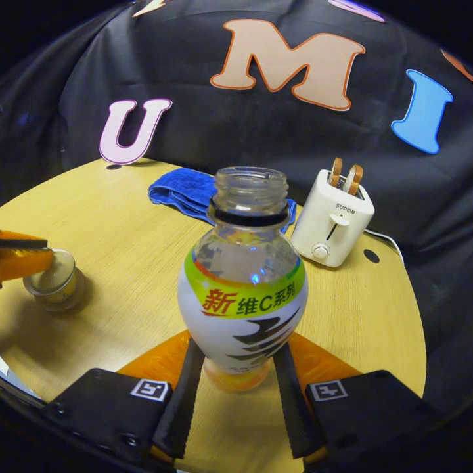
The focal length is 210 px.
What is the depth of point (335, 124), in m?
0.428
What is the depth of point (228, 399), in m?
0.180
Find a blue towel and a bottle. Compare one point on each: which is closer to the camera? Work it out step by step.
Blue towel: pixel (184, 189), depth ≈ 47.7 cm
Bottle: pixel (242, 284), depth ≈ 7.7 cm
Comparison: 7.7 < 47.7
Closer: bottle
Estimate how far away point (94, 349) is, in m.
0.185
